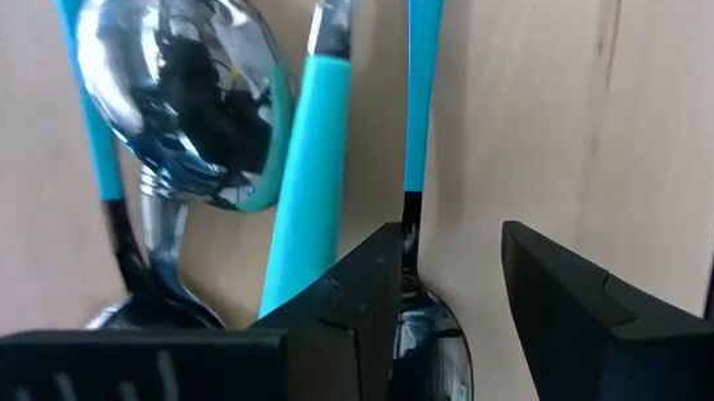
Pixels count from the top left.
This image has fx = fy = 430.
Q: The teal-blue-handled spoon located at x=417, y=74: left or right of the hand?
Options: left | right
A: left
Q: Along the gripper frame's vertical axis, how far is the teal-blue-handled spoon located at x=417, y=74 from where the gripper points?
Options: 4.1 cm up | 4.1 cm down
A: 4.1 cm up
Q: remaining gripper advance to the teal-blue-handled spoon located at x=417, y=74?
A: 1.3 cm.
